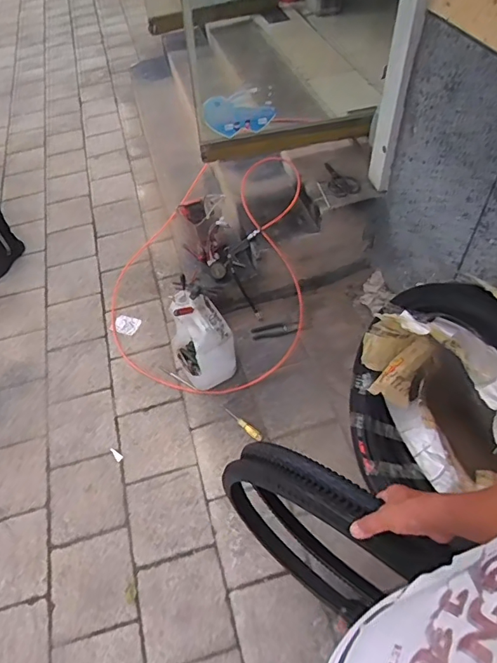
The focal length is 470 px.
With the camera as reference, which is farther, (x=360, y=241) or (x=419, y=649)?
(x=360, y=241)

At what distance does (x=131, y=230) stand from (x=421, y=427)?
156.4cm

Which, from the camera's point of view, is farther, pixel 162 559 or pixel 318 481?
pixel 162 559

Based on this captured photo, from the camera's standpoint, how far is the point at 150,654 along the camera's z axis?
1.326 m

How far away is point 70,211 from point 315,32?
159.1cm

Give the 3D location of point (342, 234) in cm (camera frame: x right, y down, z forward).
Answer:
(35.6, -37.4, 179.9)

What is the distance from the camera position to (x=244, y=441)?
5.438ft

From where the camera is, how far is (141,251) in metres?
2.155

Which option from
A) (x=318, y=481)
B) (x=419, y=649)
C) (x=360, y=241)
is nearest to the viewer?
(x=419, y=649)

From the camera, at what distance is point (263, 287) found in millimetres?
1859

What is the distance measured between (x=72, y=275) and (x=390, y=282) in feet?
4.517

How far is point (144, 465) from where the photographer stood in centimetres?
162.5

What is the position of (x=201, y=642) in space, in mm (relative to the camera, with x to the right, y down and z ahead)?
(-130, 825, 1342)

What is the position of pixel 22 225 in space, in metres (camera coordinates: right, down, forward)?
(-1.146, -0.540, 2.276)

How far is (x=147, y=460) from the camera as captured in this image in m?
1.635

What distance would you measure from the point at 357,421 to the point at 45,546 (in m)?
1.047

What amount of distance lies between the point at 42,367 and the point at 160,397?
519mm

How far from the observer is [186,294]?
1584 mm

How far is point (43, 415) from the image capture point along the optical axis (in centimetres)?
173.1

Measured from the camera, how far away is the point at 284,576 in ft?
4.589

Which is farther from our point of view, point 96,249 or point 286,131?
point 96,249

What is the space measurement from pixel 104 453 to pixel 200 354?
472 millimetres

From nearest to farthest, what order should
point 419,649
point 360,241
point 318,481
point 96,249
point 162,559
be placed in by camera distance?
point 419,649, point 318,481, point 162,559, point 360,241, point 96,249
